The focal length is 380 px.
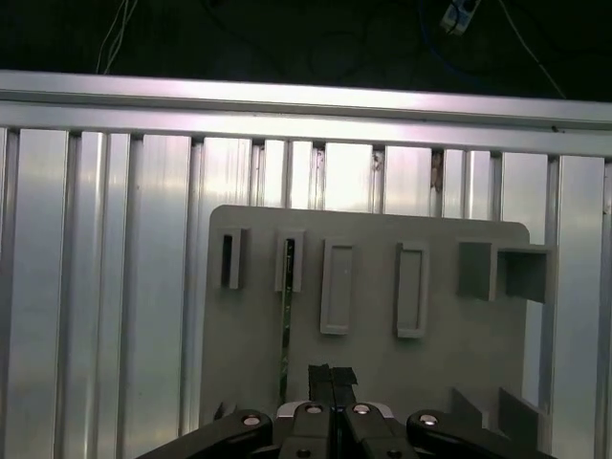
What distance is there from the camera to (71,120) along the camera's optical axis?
24.5cm

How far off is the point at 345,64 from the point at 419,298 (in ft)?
3.24

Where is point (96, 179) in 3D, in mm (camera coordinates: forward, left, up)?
(246, 136, 37)

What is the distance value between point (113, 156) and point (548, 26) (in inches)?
51.98

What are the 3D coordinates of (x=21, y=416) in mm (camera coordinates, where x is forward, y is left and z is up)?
(243, 183, -117)

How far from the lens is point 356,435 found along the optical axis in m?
0.10

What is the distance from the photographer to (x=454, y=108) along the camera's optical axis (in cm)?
25.1

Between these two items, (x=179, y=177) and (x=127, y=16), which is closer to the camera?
(x=179, y=177)

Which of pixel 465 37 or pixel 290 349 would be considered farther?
pixel 465 37

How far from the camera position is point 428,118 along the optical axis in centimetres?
25.6

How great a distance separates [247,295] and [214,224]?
49 millimetres

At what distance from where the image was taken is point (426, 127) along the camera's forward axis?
252 millimetres

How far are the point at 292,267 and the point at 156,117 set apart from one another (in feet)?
0.44

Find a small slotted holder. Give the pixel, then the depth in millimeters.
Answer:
[290, 259], 220 millimeters

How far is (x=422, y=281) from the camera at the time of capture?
0.23 metres

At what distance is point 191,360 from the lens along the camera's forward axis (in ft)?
0.81

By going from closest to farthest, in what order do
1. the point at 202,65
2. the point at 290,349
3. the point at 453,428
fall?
the point at 453,428 < the point at 290,349 < the point at 202,65

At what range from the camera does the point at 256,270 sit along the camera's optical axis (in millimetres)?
239
